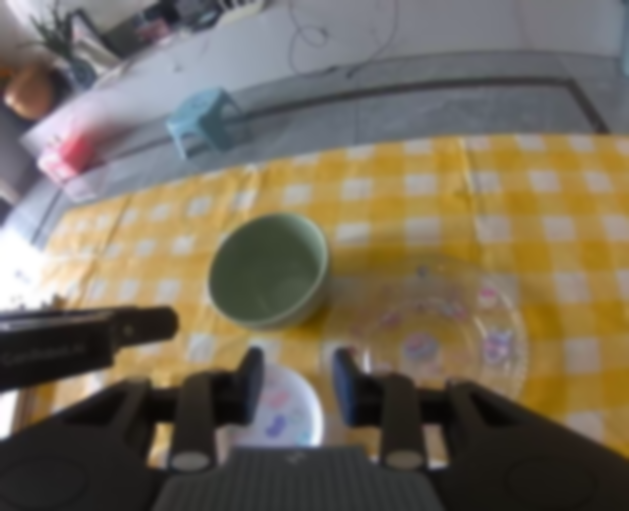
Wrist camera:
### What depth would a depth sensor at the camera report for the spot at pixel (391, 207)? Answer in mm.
332 mm.

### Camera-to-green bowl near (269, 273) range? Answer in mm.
310 mm.

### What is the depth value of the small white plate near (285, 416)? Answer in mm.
251 mm.

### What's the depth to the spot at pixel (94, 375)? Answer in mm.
329 mm.

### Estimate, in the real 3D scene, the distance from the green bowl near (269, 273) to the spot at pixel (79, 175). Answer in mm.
1788 mm.

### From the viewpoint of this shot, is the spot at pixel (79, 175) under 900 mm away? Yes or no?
No.

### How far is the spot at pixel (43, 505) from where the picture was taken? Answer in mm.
34 mm.

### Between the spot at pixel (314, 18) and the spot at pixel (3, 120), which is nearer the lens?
The spot at pixel (314, 18).

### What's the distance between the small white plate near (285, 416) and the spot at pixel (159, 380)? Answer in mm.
134 mm.

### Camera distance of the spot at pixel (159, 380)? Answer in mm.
304 mm.

